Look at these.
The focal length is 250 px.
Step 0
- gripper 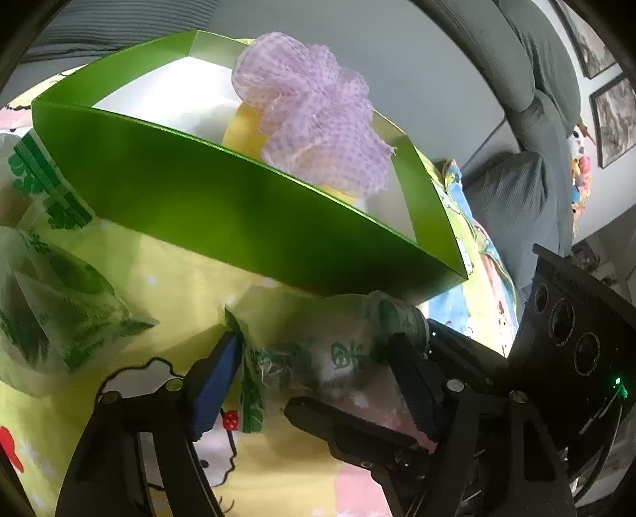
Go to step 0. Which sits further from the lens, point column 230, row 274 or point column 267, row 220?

point column 230, row 274

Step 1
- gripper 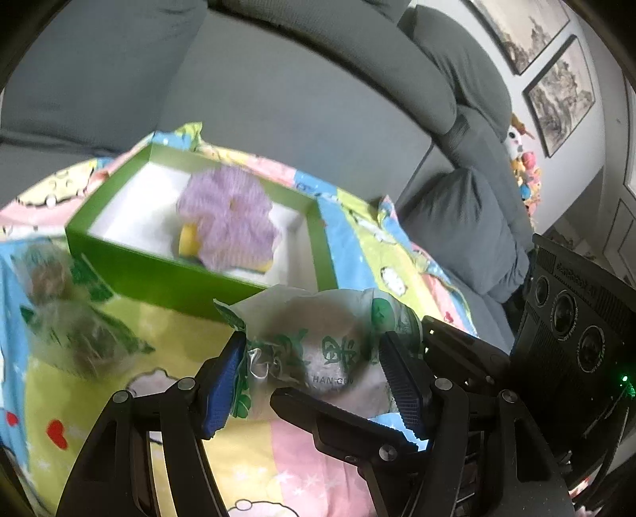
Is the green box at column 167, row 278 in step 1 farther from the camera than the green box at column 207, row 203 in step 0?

Yes

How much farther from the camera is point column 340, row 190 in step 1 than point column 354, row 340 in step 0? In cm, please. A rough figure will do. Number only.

51

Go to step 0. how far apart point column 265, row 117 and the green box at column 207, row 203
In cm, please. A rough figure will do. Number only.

5

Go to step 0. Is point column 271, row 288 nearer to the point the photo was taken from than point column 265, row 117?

No

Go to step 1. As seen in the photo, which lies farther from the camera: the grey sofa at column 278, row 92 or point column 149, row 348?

grey sofa at column 278, row 92

